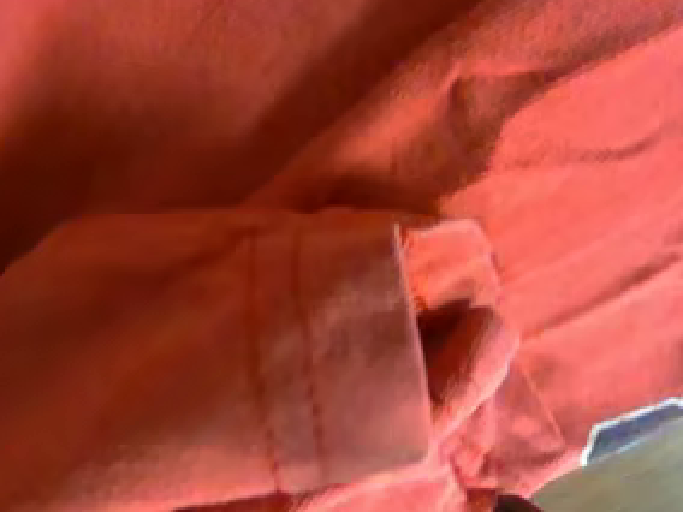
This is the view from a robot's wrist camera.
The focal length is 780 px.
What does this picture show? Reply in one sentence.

It is a close-up of reddish-orange fabric, with a hemmed edge that has lines of stitching.

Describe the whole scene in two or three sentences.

Reddish-orange cloth fills nearly all of the view, lying in folds with soft shadows, and a stitched hem sits near the middle. In the lower right corner, a bit of a greyish surface shows past the cloth, along with a dark strip edged in white.

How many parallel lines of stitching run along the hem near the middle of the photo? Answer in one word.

Two

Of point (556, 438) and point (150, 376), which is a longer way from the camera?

point (556, 438)

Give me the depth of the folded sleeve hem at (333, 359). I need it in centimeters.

10.9

